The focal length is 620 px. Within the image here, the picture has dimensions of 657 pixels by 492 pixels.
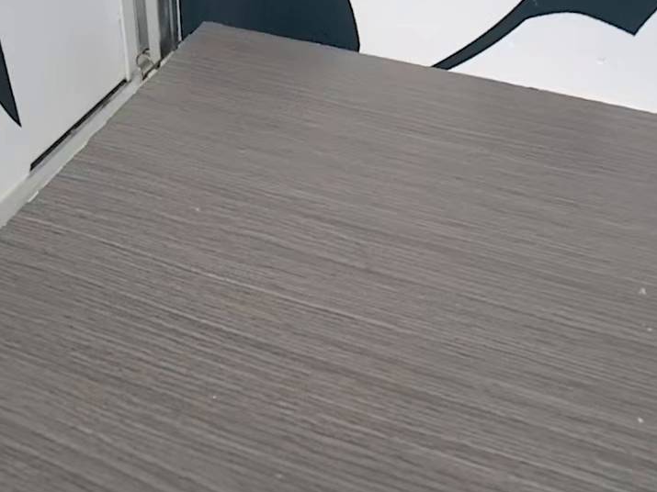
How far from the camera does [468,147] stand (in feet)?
1.191

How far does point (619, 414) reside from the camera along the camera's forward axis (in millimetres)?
235

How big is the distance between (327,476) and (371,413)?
0.101 feet

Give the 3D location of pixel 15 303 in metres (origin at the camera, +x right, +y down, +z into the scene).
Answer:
(-0.129, 0.022, 0.237)

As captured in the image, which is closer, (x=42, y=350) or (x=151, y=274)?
(x=42, y=350)

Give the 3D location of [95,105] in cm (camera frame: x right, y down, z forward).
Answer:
(-17.0, -9.4, 43.8)

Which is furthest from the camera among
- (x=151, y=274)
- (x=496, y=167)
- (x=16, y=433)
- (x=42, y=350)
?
(x=496, y=167)

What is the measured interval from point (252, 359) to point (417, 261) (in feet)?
0.309

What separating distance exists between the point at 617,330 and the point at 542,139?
13.9 cm

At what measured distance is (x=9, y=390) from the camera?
20.6 cm

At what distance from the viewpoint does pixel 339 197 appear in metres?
0.319

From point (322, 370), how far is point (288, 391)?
0.65 inches

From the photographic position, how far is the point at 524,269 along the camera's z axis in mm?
292

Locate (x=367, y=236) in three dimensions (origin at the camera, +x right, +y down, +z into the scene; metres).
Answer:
(0.016, -0.003, 0.298)

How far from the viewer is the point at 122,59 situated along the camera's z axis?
0.461 meters

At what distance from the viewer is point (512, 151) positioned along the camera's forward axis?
36.5cm

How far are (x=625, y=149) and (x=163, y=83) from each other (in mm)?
268

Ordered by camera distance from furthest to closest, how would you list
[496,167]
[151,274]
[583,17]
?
1. [583,17]
2. [496,167]
3. [151,274]

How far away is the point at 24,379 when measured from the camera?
21.0 cm

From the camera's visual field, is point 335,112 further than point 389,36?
No

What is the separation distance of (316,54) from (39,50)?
177 mm

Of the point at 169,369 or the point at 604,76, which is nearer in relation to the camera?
the point at 169,369

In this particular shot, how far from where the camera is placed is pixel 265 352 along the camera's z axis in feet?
0.774
